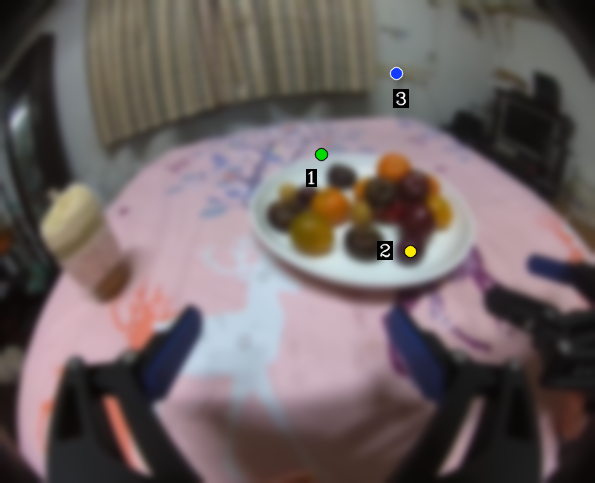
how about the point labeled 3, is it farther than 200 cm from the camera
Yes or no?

no

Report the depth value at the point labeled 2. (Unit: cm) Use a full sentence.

From the viewpoint of this photo, the point labeled 2 is 18.4 cm away.

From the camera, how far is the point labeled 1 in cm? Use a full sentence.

The depth of the point labeled 1 is 44.1 cm.

